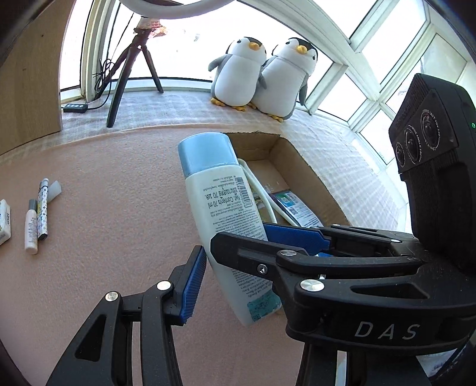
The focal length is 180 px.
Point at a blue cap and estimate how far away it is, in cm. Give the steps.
Location: (204, 150)
Endpoints: (179, 159), (232, 146)
Size in pixels = sqrt((232 - 179)^2 + (159 - 146)^2) = 55 px
Real size ≈ 4.0 cm
Distance from the camera = focal length * real size / size in pixels = 180 * 4.0 / 55 = 13.1 cm
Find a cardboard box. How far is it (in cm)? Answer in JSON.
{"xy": [276, 164], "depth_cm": 35.5}
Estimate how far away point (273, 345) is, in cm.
17.4
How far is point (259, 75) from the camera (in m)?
0.416
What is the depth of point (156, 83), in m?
0.342
